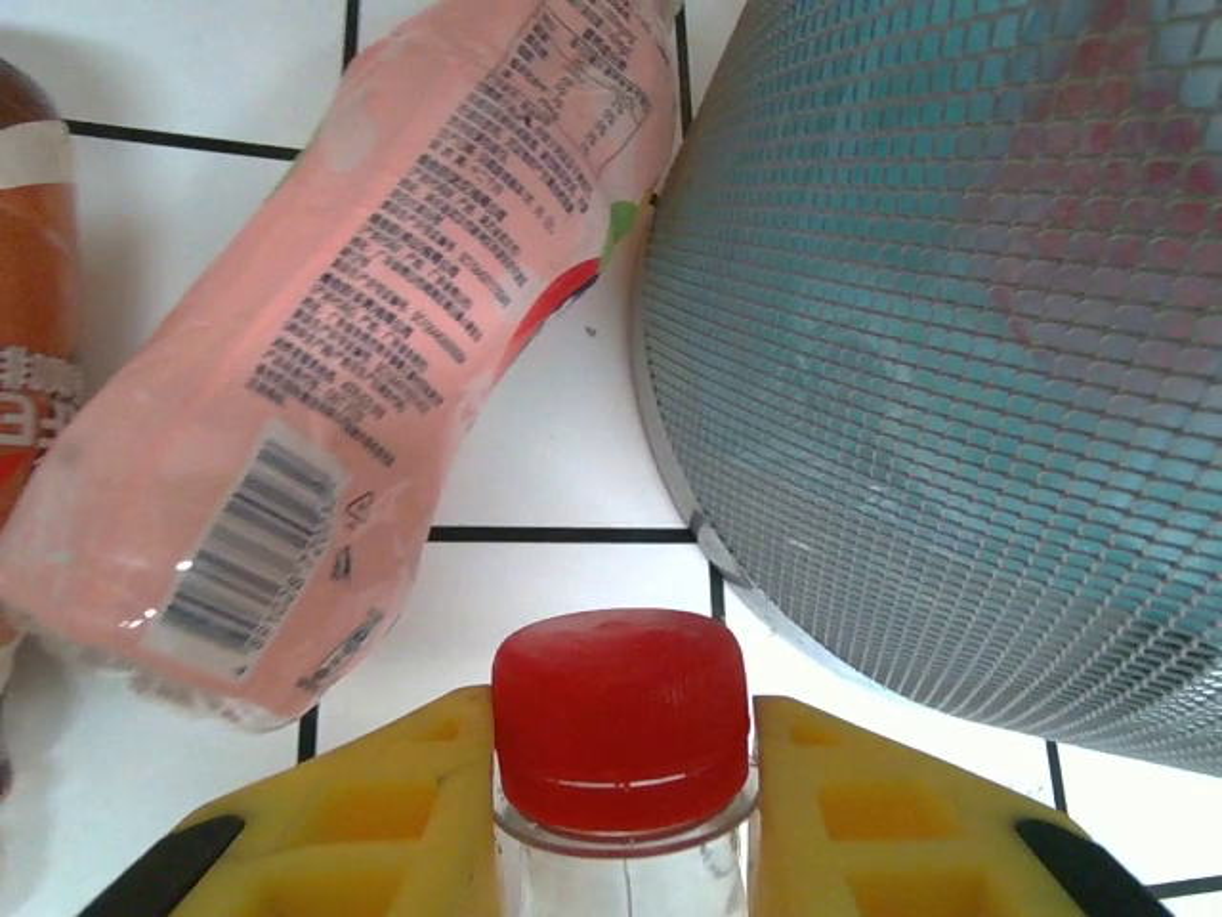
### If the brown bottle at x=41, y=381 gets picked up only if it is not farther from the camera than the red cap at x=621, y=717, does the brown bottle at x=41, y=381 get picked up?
no

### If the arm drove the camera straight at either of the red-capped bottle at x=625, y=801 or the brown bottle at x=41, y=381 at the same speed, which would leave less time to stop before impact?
the red-capped bottle

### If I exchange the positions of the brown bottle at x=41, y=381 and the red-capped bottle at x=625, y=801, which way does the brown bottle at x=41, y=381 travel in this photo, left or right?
right

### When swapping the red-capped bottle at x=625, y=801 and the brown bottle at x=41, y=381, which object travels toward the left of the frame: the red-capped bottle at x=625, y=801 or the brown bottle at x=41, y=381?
the red-capped bottle

